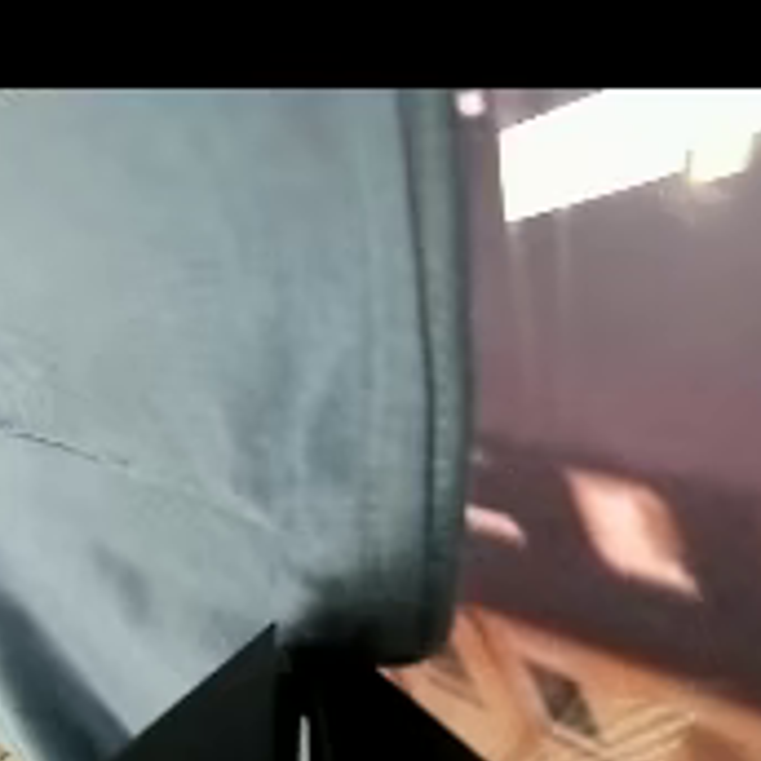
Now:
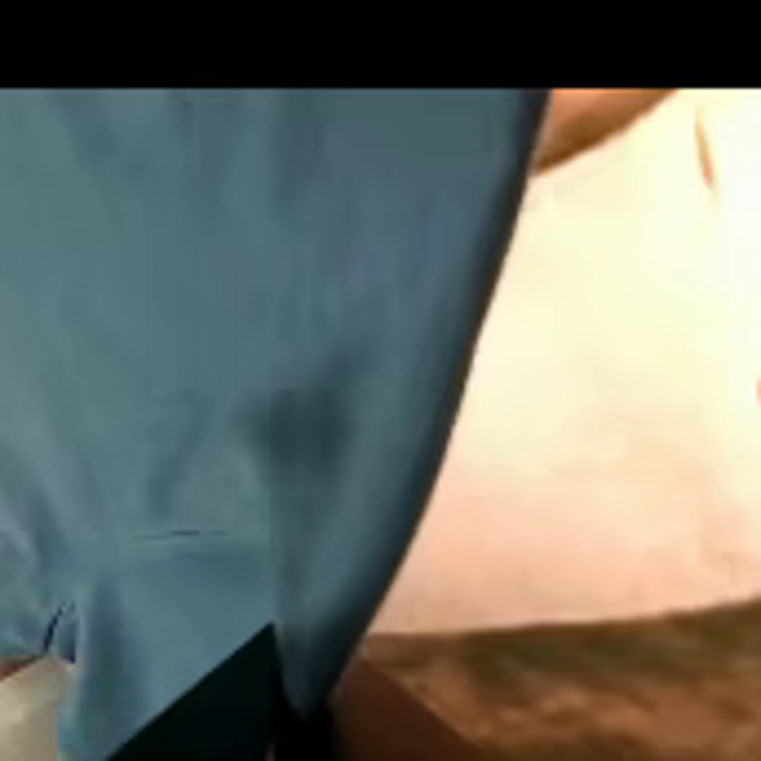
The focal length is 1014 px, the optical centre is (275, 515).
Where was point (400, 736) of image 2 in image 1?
on the gripper
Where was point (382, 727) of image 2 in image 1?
on the gripper
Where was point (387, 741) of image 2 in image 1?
on the gripper
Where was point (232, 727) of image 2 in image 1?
on the gripper
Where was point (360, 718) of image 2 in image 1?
on the gripper
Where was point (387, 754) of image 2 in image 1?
on the gripper
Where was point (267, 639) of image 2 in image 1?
on the gripper
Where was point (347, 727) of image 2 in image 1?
on the gripper
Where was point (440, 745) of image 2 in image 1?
on the gripper
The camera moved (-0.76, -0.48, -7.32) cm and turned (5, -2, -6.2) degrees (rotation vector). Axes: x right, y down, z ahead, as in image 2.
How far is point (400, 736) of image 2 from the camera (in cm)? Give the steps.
In image 1: it moves with the camera, so can't triangulate
Depth by eye ≈ 12.1 cm
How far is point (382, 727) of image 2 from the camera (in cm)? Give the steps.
In image 1: it moves with the camera, so can't triangulate
Depth by eye ≈ 12.4 cm
